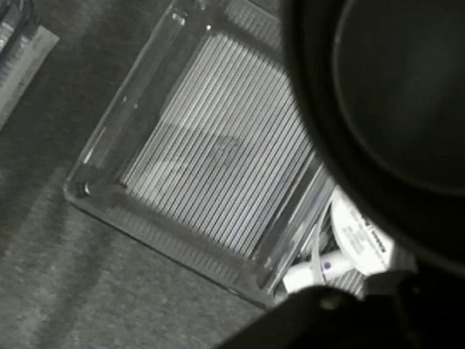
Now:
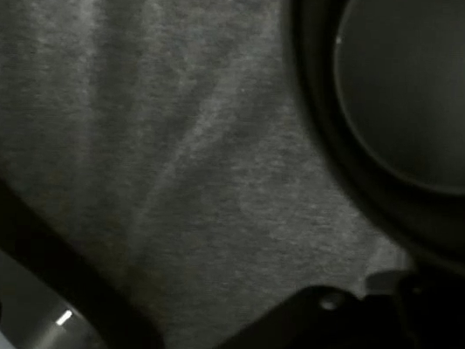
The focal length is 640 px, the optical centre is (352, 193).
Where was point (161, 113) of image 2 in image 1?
out of view
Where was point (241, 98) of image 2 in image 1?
out of view
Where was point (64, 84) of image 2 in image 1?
out of view
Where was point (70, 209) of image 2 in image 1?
out of view
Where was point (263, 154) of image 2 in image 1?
out of view
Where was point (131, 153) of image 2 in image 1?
out of view
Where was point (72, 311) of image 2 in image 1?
out of view
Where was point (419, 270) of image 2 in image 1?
on the gripper
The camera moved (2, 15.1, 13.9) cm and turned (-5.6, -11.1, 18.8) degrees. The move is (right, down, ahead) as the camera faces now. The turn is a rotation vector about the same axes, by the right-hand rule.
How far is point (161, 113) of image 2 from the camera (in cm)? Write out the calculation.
Match in image 1: out of view, so can't triangulate
Depth by eye ≈ 25.2 cm
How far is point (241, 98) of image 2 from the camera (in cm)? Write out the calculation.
Match in image 1: out of view, so can't triangulate
Depth by eye ≈ 25.2 cm
